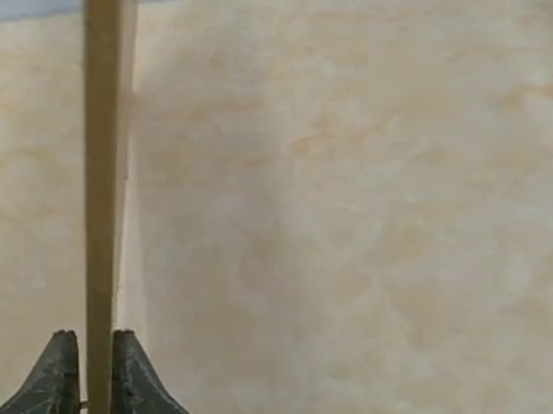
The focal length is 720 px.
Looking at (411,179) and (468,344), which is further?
(411,179)

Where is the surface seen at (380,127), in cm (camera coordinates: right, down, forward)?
(6.6, -5.3, 51.5)

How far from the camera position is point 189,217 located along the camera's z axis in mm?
449

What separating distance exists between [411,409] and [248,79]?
0.871 feet

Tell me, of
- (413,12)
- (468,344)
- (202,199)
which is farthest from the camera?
(413,12)

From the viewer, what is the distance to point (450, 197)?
0.478 metres

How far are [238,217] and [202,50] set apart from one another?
165mm

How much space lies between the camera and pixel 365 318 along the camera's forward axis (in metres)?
0.415

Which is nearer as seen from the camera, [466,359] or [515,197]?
[466,359]

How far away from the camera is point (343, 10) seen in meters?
0.598

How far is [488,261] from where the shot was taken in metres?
0.450

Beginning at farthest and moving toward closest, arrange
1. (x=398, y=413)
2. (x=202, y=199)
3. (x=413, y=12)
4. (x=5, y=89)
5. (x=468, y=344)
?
(x=413, y=12)
(x=5, y=89)
(x=202, y=199)
(x=468, y=344)
(x=398, y=413)

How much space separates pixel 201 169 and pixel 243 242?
0.065 meters

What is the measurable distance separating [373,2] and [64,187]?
297mm

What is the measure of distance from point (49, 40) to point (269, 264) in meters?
0.268

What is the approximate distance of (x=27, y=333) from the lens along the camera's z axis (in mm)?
386

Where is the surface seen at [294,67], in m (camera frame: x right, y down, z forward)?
(0.010, -0.101, 0.549)

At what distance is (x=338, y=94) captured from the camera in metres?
0.534

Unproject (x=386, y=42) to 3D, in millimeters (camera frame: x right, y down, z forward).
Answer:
(78, -121, 574)

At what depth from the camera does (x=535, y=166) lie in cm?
50.2

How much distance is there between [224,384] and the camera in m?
0.379

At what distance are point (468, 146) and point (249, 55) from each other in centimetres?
16.7

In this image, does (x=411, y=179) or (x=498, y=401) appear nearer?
(x=498, y=401)
